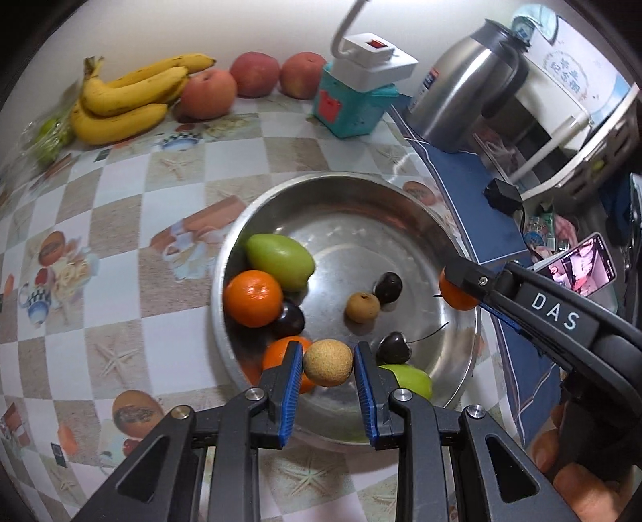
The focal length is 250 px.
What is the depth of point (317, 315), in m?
0.200
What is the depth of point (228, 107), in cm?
23.4
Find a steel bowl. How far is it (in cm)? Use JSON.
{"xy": [362, 229], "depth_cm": 23.9}
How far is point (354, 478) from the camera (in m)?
0.161
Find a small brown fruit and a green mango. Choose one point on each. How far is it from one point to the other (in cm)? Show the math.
Small brown fruit: pixel (362, 308), depth ≈ 18.9 cm
Green mango: pixel (275, 254), depth ≈ 17.1 cm
Gap across the image ≈ 7.5 cm
Depth gap = 18.9 - 17.1 = 1.8 cm
Total distance = √(gap across the image² + depth gap²) = √(7.5² + 1.8²) = 7.7 cm
